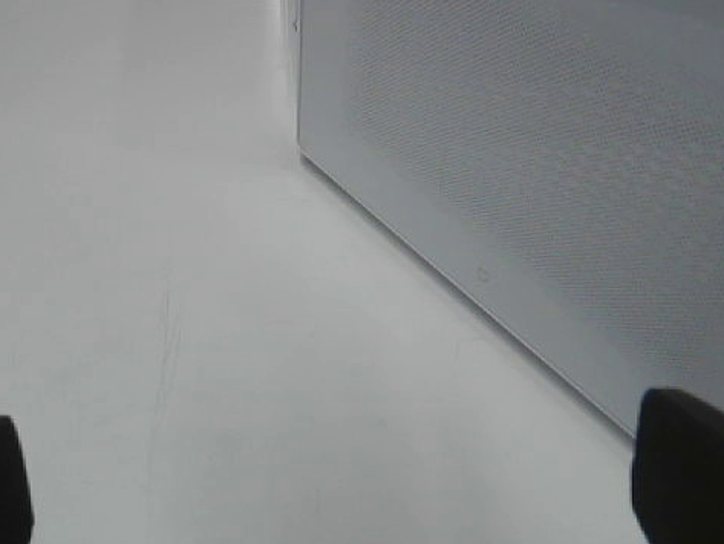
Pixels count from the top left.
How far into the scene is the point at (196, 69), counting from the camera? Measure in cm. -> Maybe 61.6 cm.
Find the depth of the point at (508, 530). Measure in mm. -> Estimated at 375 mm.
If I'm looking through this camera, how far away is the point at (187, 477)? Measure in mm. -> Somewhere near 383 mm.
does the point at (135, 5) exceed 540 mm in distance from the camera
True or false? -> True.
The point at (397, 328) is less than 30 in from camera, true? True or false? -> True.
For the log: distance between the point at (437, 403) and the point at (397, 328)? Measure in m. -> Around 0.055 m.
